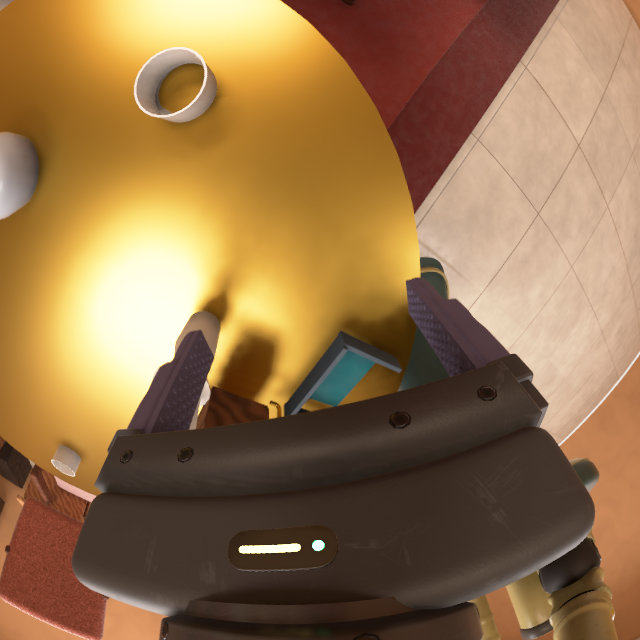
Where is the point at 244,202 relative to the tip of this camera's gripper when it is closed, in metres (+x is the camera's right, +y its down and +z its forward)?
(-0.089, -0.152, 0.197)

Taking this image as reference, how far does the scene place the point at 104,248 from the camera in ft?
1.14

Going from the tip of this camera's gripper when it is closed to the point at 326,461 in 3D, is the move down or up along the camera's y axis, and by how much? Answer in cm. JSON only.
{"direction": "down", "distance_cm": 2.7}

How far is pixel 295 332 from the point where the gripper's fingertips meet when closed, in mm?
311

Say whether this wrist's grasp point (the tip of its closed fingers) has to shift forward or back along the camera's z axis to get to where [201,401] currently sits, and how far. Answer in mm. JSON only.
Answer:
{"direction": "forward", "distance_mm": 174}

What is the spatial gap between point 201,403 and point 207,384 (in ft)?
0.11

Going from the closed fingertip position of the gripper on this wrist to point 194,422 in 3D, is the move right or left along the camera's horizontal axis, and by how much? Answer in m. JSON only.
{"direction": "left", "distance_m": 0.121}

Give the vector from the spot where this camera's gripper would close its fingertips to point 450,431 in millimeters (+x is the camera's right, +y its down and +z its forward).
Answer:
(34, 22, -101)

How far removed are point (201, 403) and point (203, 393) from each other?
20mm

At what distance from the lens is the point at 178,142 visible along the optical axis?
29.5cm

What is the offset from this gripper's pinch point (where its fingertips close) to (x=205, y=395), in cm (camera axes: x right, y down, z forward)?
(-12.8, 8.9, 17.0)

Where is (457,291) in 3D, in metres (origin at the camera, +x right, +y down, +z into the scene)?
(0.692, -0.143, 1.361)

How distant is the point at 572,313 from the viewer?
1.57 meters

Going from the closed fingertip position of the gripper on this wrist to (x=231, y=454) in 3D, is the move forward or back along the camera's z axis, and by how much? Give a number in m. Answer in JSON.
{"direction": "back", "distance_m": 0.094}

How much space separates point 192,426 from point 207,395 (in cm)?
6.4

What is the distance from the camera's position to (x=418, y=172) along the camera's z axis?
3.379 ft

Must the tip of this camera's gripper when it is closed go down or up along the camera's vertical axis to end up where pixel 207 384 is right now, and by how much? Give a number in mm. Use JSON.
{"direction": "down", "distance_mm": 74}

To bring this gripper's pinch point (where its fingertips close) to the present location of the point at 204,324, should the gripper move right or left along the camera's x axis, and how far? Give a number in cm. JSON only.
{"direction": "left", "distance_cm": 15.4}

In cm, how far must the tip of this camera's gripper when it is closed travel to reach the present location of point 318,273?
27.0

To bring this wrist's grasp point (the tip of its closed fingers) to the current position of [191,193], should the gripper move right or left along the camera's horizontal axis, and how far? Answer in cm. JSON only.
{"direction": "left", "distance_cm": 15.9}
